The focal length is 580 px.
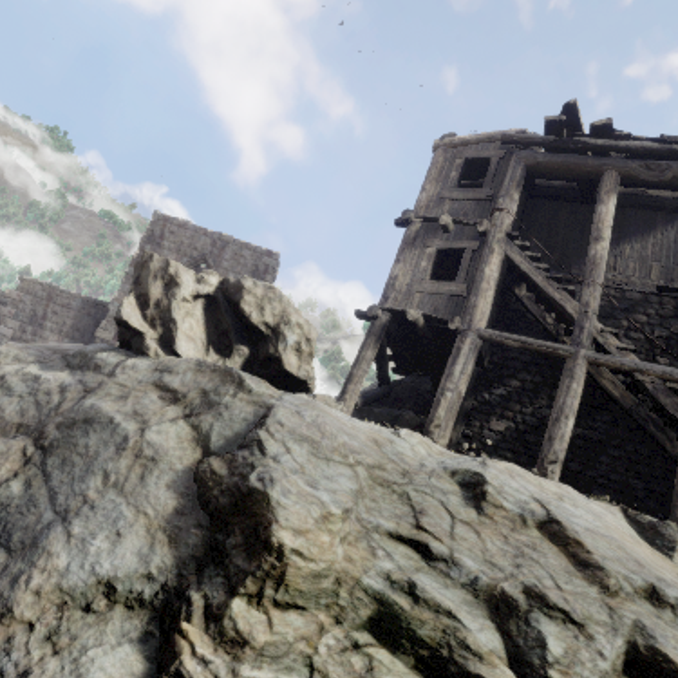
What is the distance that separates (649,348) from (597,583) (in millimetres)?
8859

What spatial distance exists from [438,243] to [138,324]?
782 centimetres

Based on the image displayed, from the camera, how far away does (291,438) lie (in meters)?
7.57

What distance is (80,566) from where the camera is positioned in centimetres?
689

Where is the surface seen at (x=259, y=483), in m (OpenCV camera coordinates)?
(-0.93, 1.67, 6.77)

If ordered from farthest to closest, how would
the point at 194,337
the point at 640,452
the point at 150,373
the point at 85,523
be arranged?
the point at 640,452 → the point at 194,337 → the point at 150,373 → the point at 85,523

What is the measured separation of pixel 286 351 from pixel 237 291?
5.08 ft

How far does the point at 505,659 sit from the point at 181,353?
263 inches

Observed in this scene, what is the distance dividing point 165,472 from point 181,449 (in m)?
0.44

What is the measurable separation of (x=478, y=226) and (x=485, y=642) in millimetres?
10207

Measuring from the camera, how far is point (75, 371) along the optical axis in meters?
10.8

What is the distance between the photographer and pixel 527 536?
25.6 feet

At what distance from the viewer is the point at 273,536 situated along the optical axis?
6221 millimetres

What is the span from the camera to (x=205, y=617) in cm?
620

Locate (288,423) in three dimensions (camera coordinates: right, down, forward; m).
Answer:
(-0.69, 1.12, 7.77)

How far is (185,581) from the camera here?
6.64 meters

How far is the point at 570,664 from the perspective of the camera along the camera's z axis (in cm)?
637

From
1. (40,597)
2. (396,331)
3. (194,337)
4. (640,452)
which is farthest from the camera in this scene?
(396,331)

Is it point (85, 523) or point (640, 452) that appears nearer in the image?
point (85, 523)

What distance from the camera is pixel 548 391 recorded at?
14.6 m

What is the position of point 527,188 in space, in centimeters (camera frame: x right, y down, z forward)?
(527, -425, 1632)

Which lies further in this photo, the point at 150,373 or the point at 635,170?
the point at 635,170

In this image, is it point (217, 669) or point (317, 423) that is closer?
point (217, 669)
